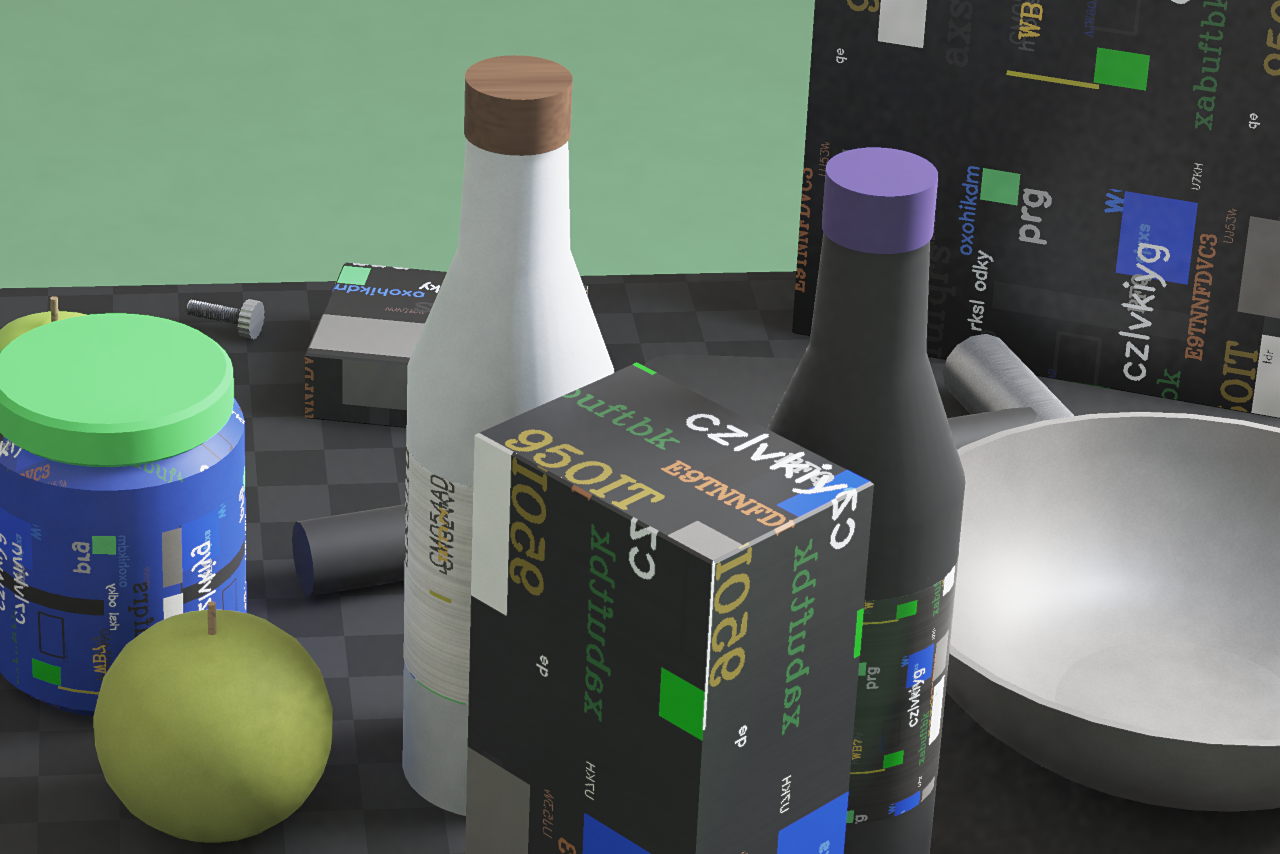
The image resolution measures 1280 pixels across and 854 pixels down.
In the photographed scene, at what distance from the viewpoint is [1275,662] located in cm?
122.7

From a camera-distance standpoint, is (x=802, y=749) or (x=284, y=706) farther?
(x=284, y=706)

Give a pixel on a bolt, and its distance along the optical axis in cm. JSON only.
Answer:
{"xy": [241, 317], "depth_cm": 139.2}

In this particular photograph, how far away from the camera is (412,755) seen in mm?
1149

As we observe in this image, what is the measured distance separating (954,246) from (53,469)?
0.390 m

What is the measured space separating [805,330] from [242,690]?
1.272ft

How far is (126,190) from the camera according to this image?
3427 millimetres

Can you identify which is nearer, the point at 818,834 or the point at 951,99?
the point at 818,834

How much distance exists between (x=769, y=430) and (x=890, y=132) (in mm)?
379

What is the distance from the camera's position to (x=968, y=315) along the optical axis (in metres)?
1.395

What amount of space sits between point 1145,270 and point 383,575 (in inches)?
12.28

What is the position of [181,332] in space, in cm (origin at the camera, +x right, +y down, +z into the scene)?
(-14.3, -2.9, 118.0)

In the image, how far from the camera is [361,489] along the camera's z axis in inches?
51.51

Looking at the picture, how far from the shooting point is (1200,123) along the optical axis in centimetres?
133.3

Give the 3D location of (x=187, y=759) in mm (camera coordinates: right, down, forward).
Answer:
(-130, 95, 1088)

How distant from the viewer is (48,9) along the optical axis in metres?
3.774

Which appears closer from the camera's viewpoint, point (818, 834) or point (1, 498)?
point (818, 834)

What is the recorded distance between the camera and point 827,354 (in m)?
1.025
